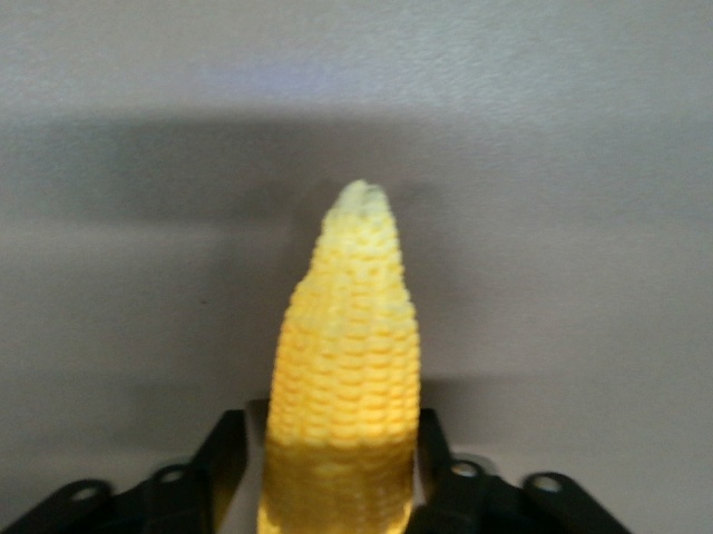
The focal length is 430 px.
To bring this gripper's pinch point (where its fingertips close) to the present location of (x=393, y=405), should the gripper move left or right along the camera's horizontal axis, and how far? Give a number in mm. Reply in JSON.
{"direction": "right", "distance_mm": 20}

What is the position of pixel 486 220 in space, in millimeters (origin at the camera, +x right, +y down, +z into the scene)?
(38, -14, 128)

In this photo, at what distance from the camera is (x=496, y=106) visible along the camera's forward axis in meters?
0.12

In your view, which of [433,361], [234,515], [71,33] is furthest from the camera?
[234,515]

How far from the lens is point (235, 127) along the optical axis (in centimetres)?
11.9

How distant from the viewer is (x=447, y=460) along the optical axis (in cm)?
12.0

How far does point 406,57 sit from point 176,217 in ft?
0.26

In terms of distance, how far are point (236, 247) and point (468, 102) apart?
0.257 ft

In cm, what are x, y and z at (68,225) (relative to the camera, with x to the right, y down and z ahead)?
(-8.7, -1.3, 12.7)

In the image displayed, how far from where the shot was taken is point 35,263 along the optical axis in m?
0.13

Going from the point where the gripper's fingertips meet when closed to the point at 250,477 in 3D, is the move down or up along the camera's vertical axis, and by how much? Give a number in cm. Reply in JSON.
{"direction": "down", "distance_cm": 1.9}

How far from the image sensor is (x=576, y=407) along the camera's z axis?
15.0cm

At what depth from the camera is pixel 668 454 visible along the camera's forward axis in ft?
0.51

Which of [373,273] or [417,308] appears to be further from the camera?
[417,308]

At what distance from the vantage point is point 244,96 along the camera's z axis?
11.6 cm

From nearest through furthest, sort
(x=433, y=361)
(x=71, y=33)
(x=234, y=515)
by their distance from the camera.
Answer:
(x=71, y=33) < (x=433, y=361) < (x=234, y=515)

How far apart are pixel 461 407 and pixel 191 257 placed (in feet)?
0.34

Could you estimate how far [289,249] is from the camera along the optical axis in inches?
5.15

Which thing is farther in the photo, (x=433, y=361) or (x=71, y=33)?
(x=433, y=361)

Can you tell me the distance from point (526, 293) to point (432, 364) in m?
0.04

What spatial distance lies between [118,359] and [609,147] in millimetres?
165

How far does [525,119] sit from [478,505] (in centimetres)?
9.9

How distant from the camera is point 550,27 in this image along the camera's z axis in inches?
4.40

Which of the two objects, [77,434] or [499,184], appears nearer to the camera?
[499,184]

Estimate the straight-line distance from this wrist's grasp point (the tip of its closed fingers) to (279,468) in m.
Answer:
0.04

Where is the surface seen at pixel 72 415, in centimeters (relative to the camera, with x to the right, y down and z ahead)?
(-9.9, 5.1, 14.8)

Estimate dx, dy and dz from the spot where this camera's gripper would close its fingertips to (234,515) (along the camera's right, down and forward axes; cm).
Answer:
(-3.8, 3.7, 0.4)
